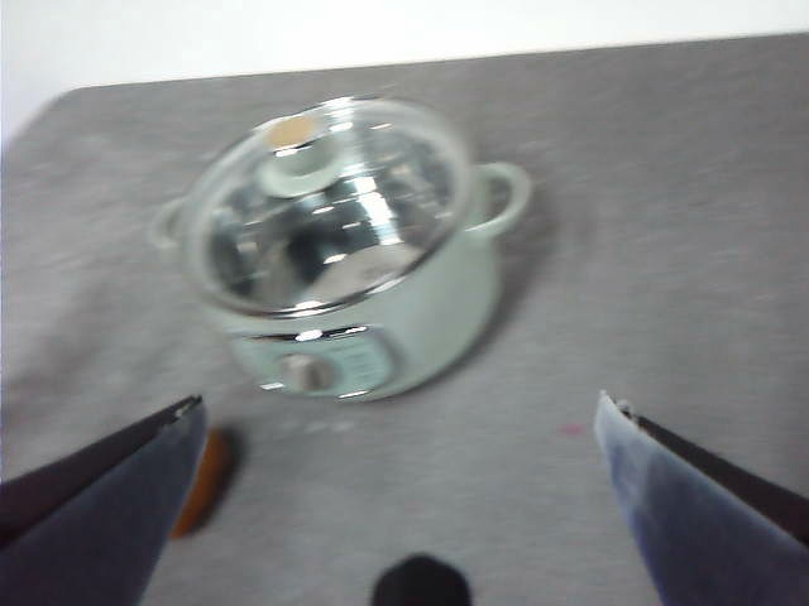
If you crop this photo from the top edge downward, is the knob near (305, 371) the last of the two to be cut away, compared with the lid? Format: JSON
Answer:
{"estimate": "yes"}
Measuring distance in pixels from the image's bottom edge, which of the knob or the lid is farther? Format: JSON
Answer:
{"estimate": "the lid"}
Which would need the larger protective sleeve, the pot near (333, 243) or the knob? Format: JSON
Answer:
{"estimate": "the pot"}
The left gripper takes the pot near (333, 243) and the right gripper takes the knob, both held across their width. Which gripper is opened further, left arm or right arm? Format: JSON
Answer:
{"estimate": "left arm"}
